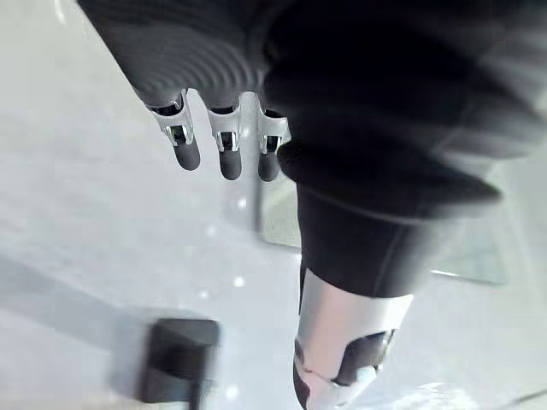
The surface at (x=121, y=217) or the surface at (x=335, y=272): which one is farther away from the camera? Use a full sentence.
Comparing the surface at (x=121, y=217) with the surface at (x=335, y=272), the object at greater depth is the surface at (x=121, y=217).
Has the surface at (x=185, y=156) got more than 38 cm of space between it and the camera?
no
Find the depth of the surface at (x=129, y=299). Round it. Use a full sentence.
The depth of the surface at (x=129, y=299) is 21 cm.
